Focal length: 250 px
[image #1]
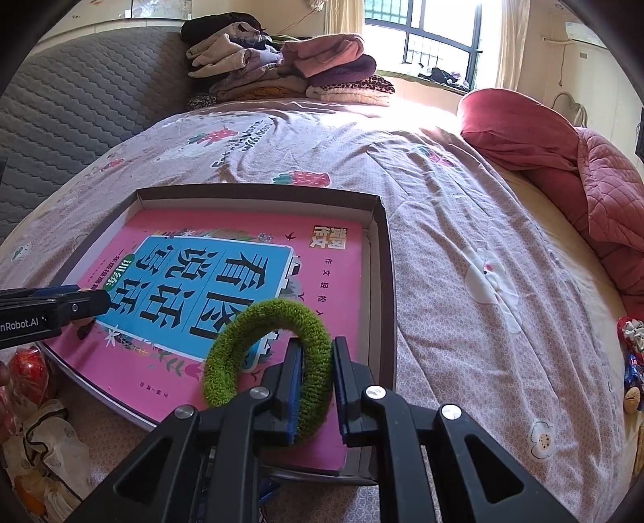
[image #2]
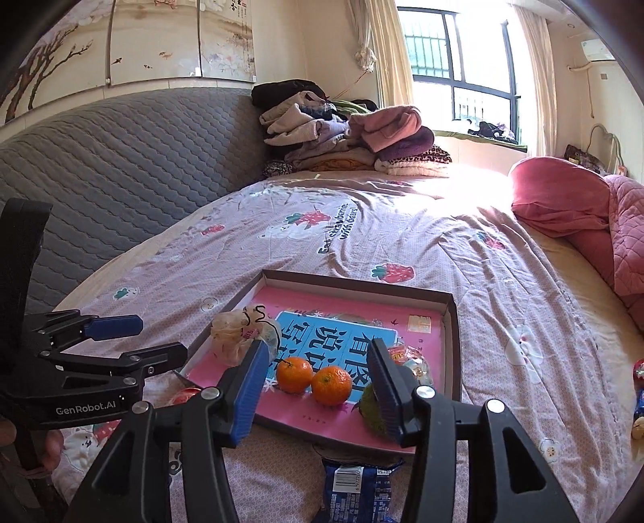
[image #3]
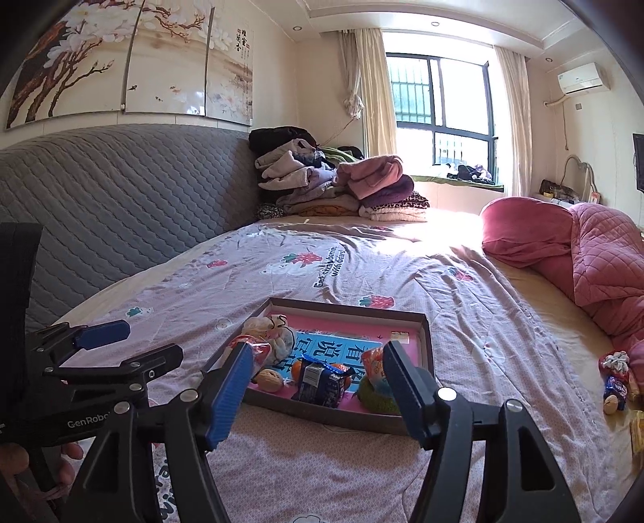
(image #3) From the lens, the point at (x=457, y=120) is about 2.523 meters away.
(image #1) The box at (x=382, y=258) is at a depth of 0.177 meters.
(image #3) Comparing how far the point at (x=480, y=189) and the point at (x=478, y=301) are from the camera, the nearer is the point at (x=478, y=301).
